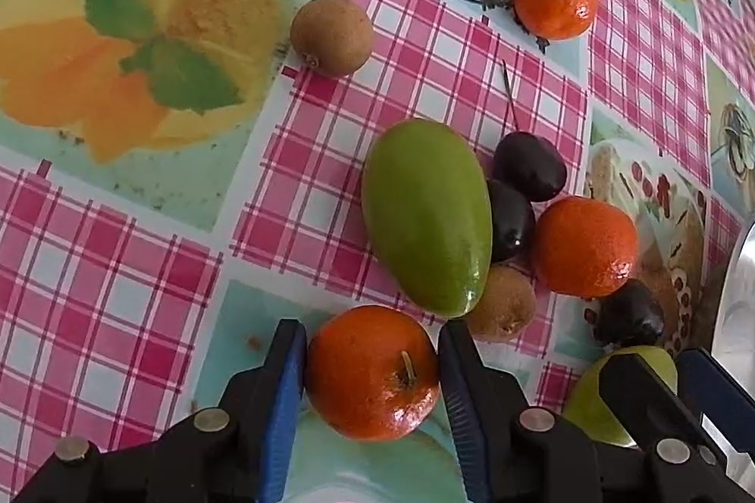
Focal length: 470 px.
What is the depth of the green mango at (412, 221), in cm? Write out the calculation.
Actual span ~ 3.5 cm
Endpoints: (367, 229), (489, 208)
Span in pixels = sqrt((489 - 367)**2 + (229 - 208)**2) = 124 px
Depth = focal length * actual span / span in pixels = 470 * 3.5 / 124 = 13.3 cm
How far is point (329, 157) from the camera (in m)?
0.147
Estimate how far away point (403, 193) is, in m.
0.122
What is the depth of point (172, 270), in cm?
12.3
